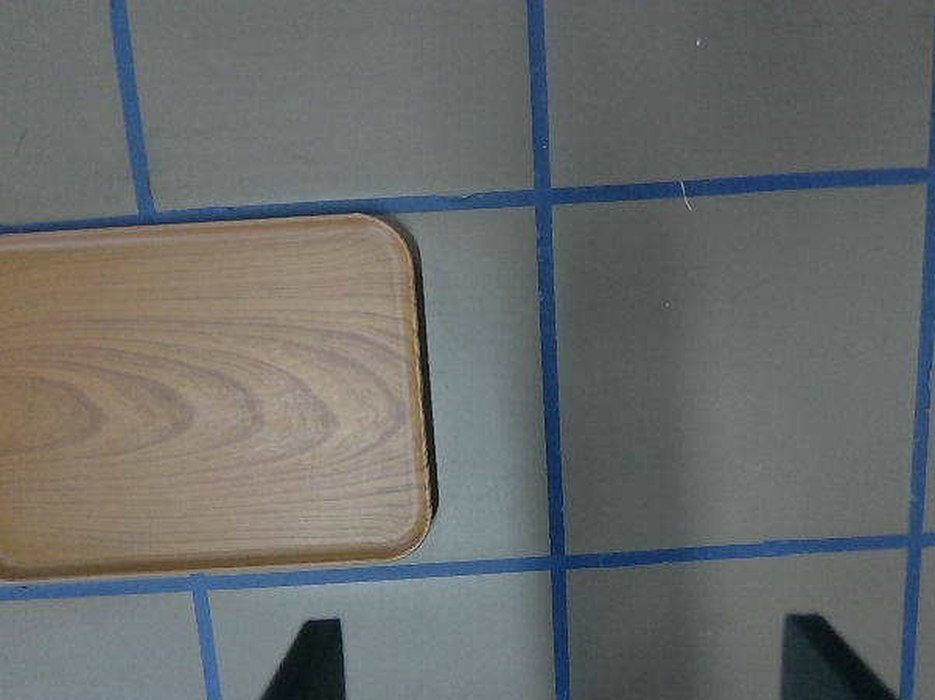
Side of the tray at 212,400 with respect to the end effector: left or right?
left
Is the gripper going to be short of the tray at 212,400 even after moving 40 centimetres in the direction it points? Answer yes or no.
no
